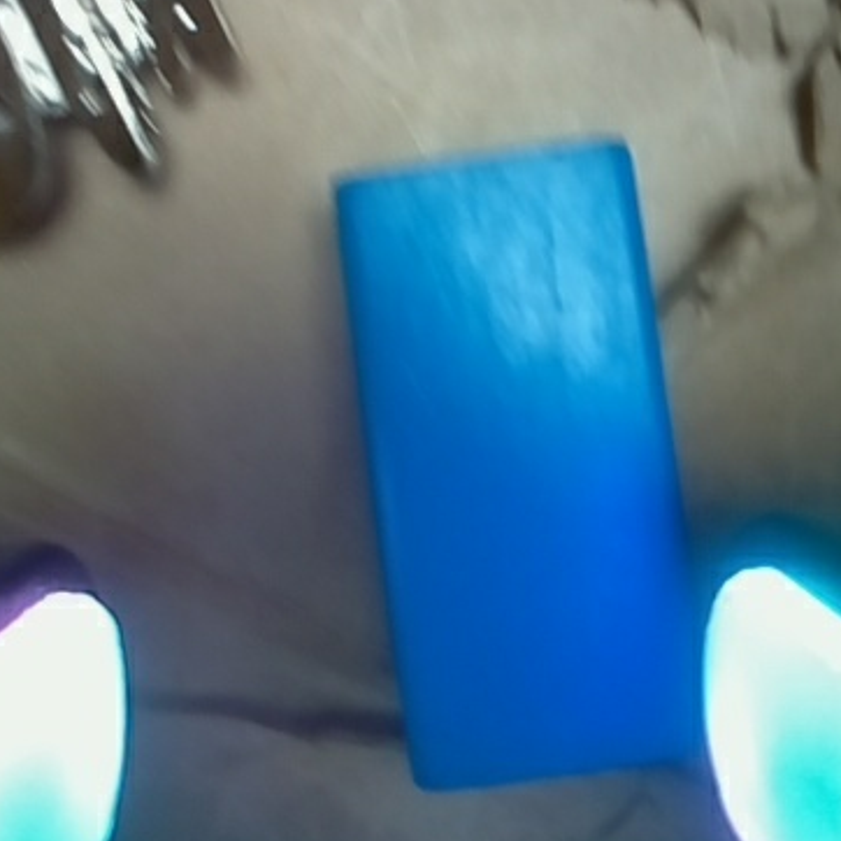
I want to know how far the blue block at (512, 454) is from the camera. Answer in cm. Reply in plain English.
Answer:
From where the picture was taken, the blue block at (512, 454) is about 7.3cm away.
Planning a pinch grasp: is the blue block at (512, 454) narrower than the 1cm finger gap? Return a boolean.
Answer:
False
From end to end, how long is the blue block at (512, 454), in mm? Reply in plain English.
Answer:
At full length, the blue block at (512, 454) measures close to 60mm.
